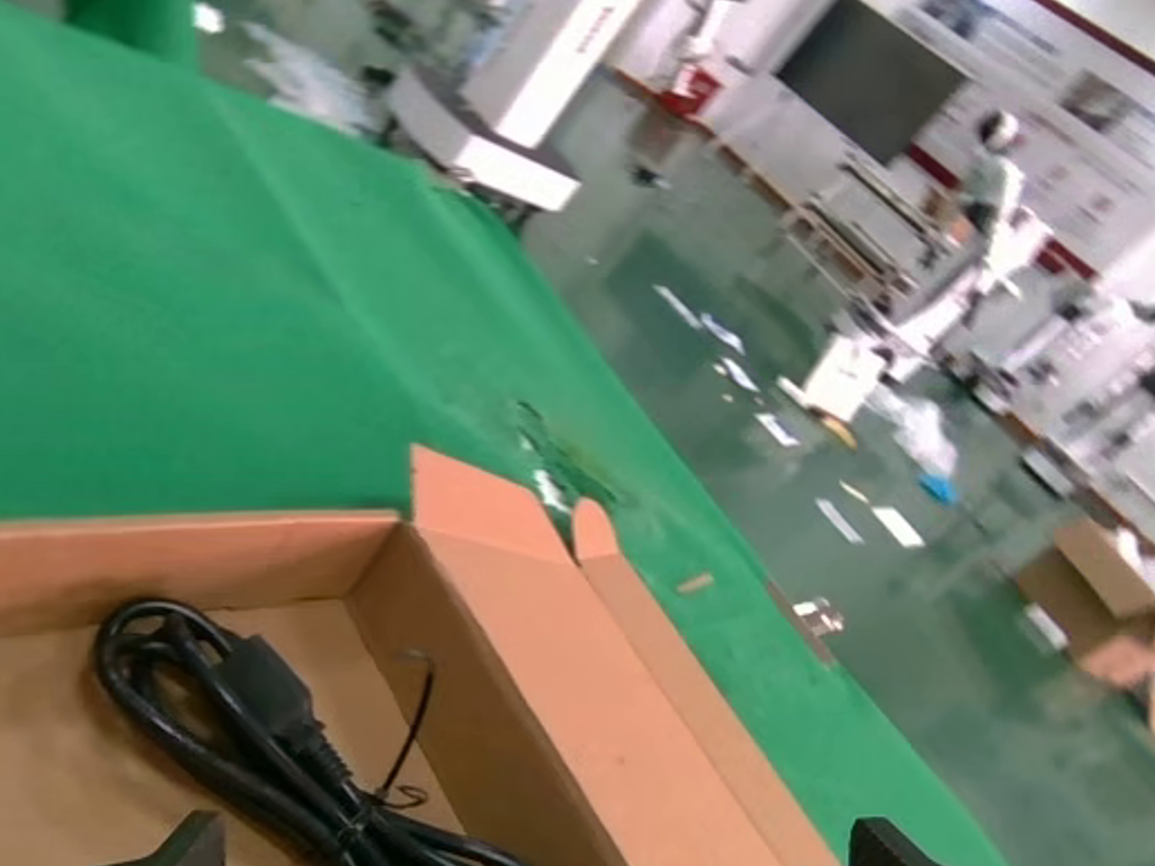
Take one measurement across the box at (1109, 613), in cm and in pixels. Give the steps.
Actual size ≈ 38.5 cm
Endpoints: (1069, 651), (1142, 582)
Size in the image = √((1142 − 1069)² + (651 − 582)²) = 100 px
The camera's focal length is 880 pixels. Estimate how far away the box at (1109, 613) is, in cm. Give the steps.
Distance from the camera = focal length × actual size ÷ size in the image = 880 × 38.5 ÷ 100 = 338.8 cm
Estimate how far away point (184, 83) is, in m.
0.65
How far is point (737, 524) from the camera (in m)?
2.60
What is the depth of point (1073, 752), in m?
2.89
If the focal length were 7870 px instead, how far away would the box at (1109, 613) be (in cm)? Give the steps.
Distance from the camera = focal length × actual size ÷ size in the image = 7870 × 38.5 ÷ 100 = 3029.9 cm
